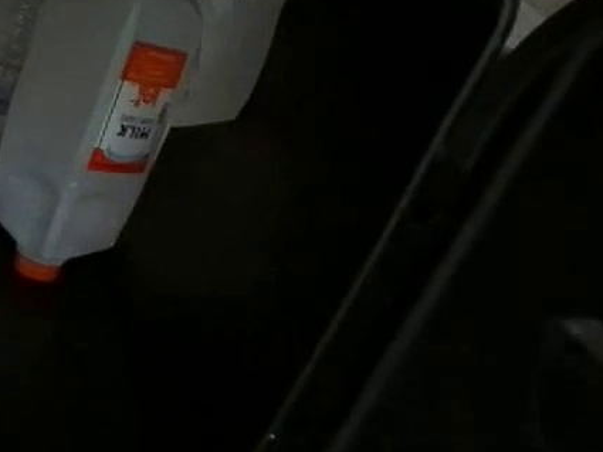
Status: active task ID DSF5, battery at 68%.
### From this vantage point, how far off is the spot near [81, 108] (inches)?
30.0

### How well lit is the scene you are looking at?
Very dark and dimly lit

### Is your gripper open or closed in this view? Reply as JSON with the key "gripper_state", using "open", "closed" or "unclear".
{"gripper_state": "unclear"}

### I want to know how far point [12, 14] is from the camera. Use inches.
32.2

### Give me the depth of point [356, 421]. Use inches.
21.7

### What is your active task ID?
DSF5

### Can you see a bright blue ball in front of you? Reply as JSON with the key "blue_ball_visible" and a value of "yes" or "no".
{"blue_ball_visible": "no"}

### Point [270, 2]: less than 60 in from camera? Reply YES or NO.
YES

